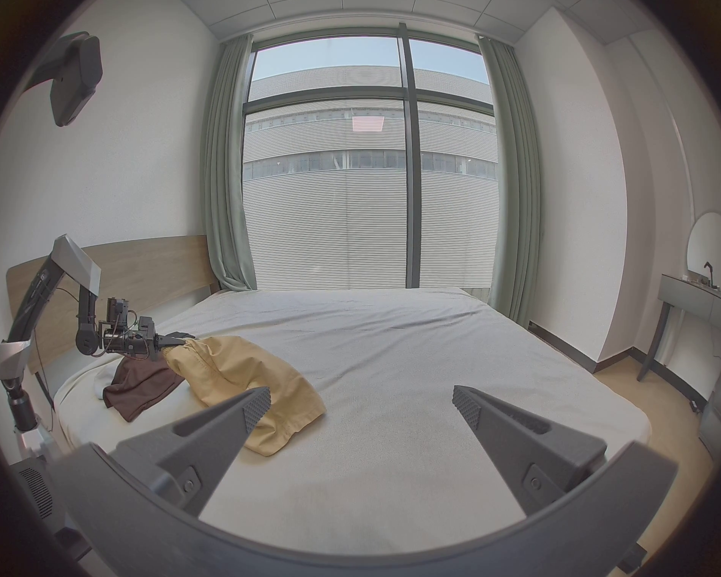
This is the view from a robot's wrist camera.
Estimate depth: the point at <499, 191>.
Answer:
~126 cm
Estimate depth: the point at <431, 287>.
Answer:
~150 cm
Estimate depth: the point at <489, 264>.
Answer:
~147 cm
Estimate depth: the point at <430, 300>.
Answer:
~119 cm
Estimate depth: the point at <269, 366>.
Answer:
~43 cm
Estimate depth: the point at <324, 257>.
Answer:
~156 cm
